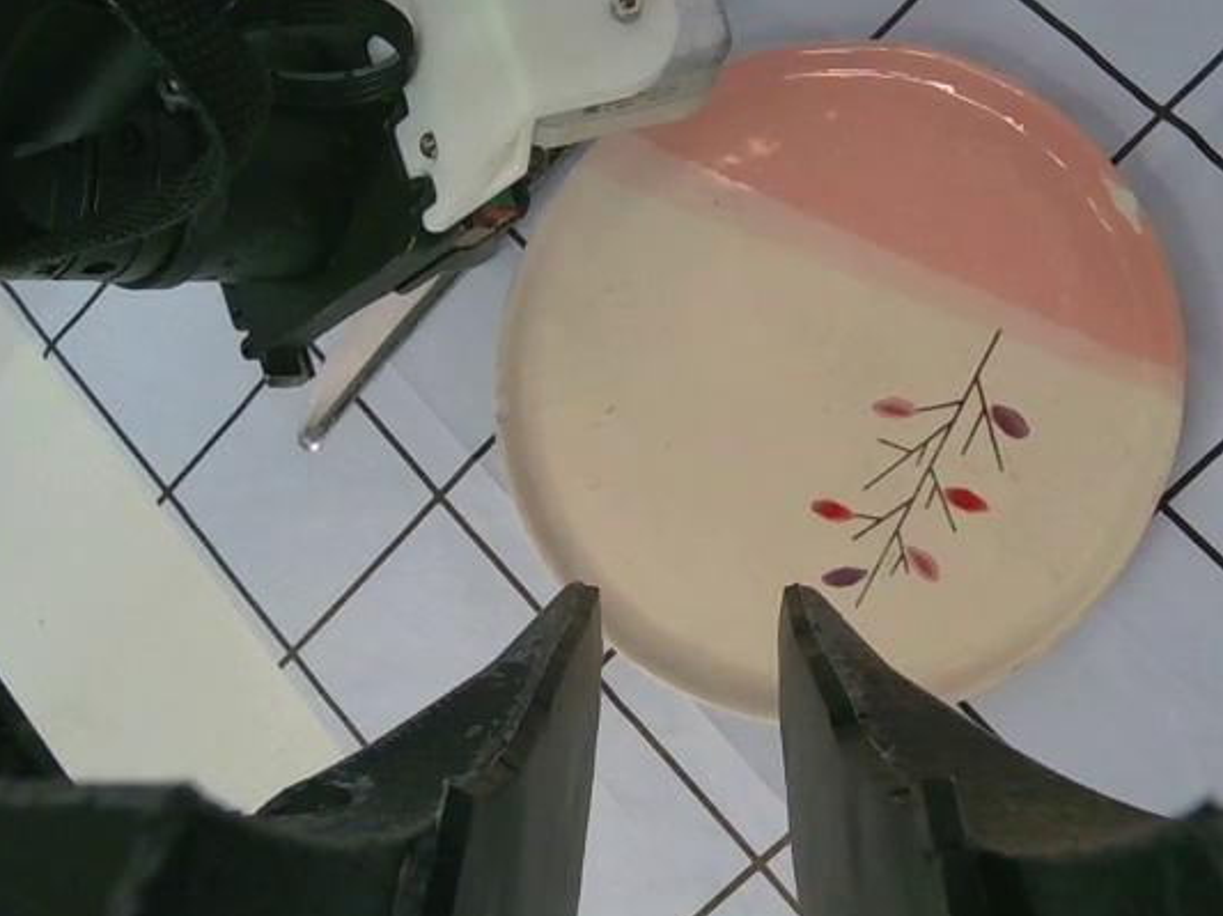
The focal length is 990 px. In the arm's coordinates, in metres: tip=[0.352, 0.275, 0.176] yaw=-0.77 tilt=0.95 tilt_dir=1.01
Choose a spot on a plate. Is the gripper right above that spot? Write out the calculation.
Plate: pixel (845, 359)
Where the gripper would land: (837, 561)
Error right in the image ≈ 0.002 m
Error up in the image ≈ 0.062 m
Image right, in the arm's axes = (cos(yaw), sin(yaw)) = (cos(-0.77), sin(-0.77)) = (0.718, -0.696)
Image up, in the arm's axes = (-sin(yaw), cos(yaw)) = (0.696, 0.718)
Move = error right * image right + error up * image up = 0.002 * (0.718, -0.696) + 0.062 * (0.696, 0.718) = (0.045, 0.043) m
New position = tip + move = (0.352, 0.275) + (0.045, 0.043) = (0.397, 0.318) m
Distance to move = sqrt(0.045^2 + 0.043^2) = 0.062 m
Lined up (within 0.02 m)? 0.062 >= 0.02, so no
